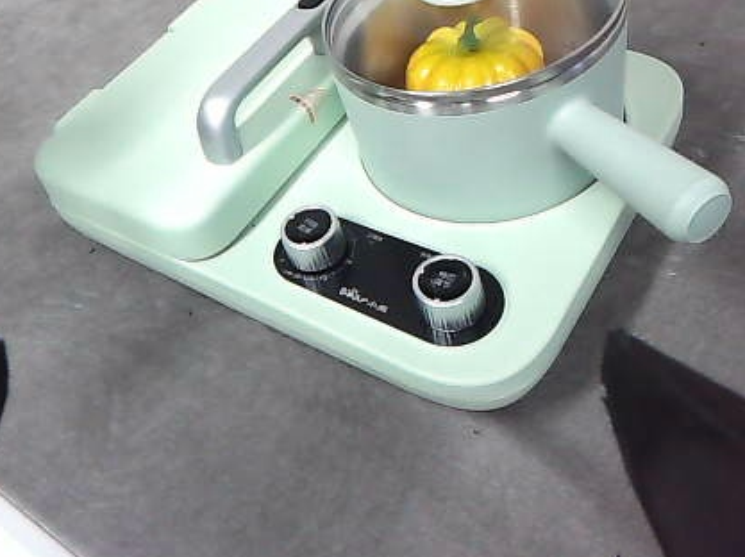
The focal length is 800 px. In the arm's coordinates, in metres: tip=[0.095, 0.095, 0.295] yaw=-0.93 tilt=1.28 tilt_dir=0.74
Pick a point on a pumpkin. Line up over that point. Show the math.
Pumpkin: at (472, 58)
Spot straight below the gripper: below the image
Error right in the image ≈ 0.048 m
Error up in the image ≈ 0.311 m
Image right, in the arm's axes = (cos(yaw), sin(yaw)) = (cos(-0.93), sin(-0.93)) = (0.598, -0.802)
Image up, in the arm's axes = (-sin(yaw), cos(yaw)) = (0.802, 0.598)
Move = error right * image right + error up * image up = 0.048 * (0.598, -0.802) + 0.311 * (0.802, 0.598) = (0.278, 0.147) m
New position = tip + move = (0.095, 0.095) + (0.278, 0.147) = (0.373, 0.242) m
Length of the move = sqrt(0.278^2 + 0.147^2) = 0.314 m
Lined up already (within 0.02 m)? 0.314 >= 0.02, so no
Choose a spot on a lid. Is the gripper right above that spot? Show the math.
Lid: at (477, 9)
Spot straight below the gripper: below the image
Error right in the image ≈ 0.056 m
Error up in the image ≈ 0.328 m
Image right, in the arm's axes = (cos(yaw), sin(yaw)) = (cos(-0.93), sin(-0.93)) = (0.598, -0.802)
Image up, in the arm's axes = (-sin(yaw), cos(yaw)) = (0.802, 0.598)
Move = error right * image right + error up * image up = 0.056 * (0.598, -0.802) + 0.328 * (0.802, 0.598) = (0.297, 0.151) m
New position = tip + move = (0.095, 0.095) + (0.297, 0.151) = (0.392, 0.246) m
Length of the move = sqrt(0.297^2 + 0.151^2) = 0.333 m
Lined up (within 0.02 m)? 0.333 >= 0.02, so no
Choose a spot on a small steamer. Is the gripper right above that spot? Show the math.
Small steamer: at (477, 149)
Spot straight below the gripper: below the image
Error right in the image ≈ 0.037 m
Error up in the image ≈ 0.234 m
Image right, in the arm's axes = (cos(yaw), sin(yaw)) = (cos(-0.93), sin(-0.93)) = (0.598, -0.802)
Image up, in the arm's axes = (-sin(yaw), cos(yaw)) = (0.802, 0.598)
Move = error right * image right + error up * image up = 0.037 * (0.598, -0.802) + 0.234 * (0.802, 0.598) = (0.210, 0.110) m
New position = tip + move = (0.095, 0.095) + (0.210, 0.110) = (0.305, 0.205) m
Length of the move = sqrt(0.210^2 + 0.110^2) = 0.237 m
Lined up (within 0.02 m)? 0.237 >= 0.02, so no
